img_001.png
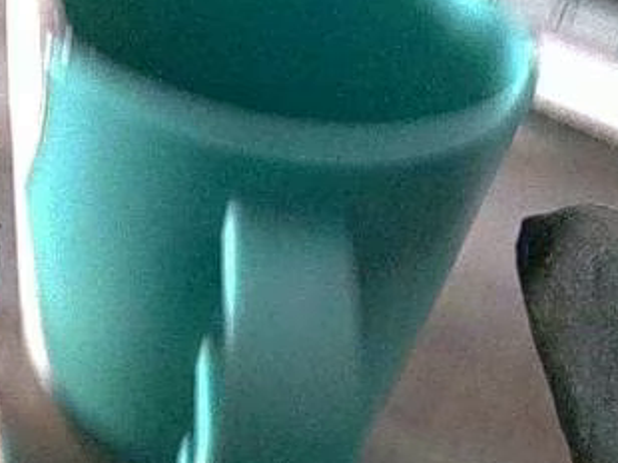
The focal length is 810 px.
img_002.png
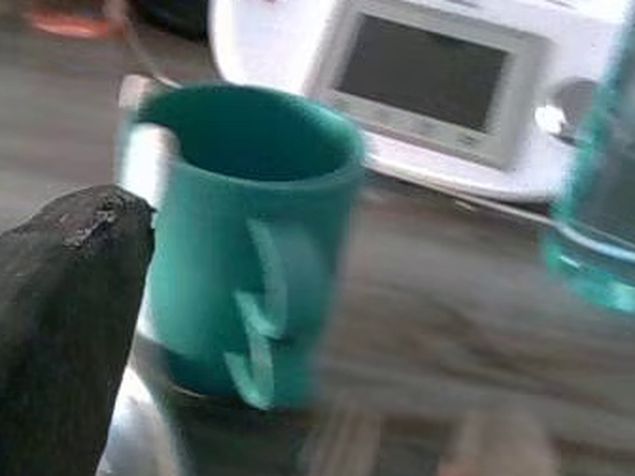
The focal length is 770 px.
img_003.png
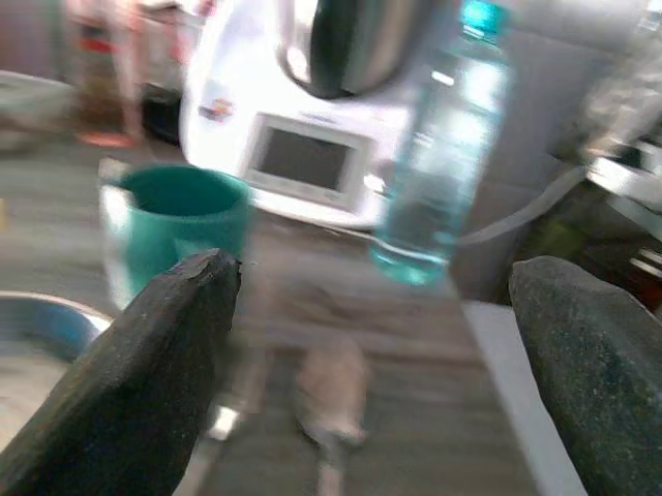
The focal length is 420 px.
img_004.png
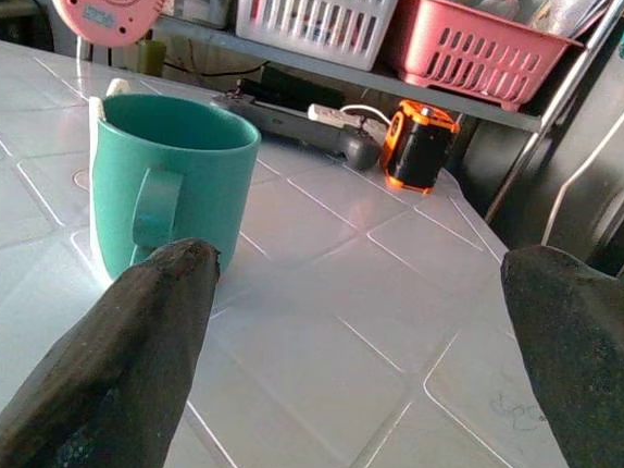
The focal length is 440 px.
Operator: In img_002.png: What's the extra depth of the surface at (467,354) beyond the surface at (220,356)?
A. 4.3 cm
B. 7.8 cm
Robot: B
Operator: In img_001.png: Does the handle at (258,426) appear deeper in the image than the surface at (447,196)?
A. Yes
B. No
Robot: B
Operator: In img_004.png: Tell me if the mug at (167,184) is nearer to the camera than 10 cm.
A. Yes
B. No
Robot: B
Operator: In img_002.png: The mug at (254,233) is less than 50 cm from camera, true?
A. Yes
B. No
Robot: A
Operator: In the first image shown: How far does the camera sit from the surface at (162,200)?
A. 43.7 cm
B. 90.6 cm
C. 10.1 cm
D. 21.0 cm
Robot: C
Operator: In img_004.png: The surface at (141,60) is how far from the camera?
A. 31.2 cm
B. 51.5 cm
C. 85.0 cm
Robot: C
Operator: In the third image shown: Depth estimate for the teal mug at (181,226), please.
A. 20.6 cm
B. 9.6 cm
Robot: A
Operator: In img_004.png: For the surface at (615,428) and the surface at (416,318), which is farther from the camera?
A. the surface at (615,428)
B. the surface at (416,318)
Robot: B
